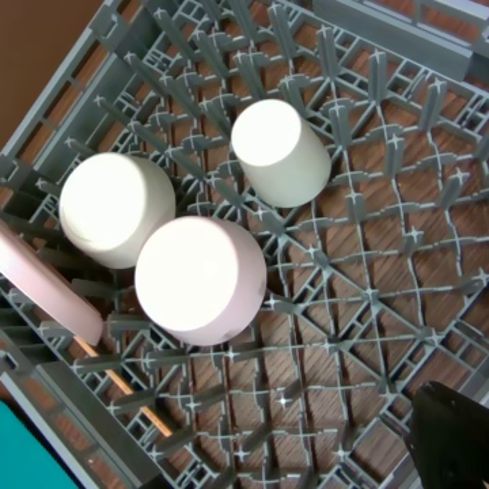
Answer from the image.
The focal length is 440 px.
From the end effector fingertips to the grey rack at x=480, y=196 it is 37.3 centimeters.
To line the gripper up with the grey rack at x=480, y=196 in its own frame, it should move 23.6 centimeters to the right and 4.7 centimeters down.
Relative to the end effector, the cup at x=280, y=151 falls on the right.
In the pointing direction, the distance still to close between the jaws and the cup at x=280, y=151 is 26.6 centimeters.
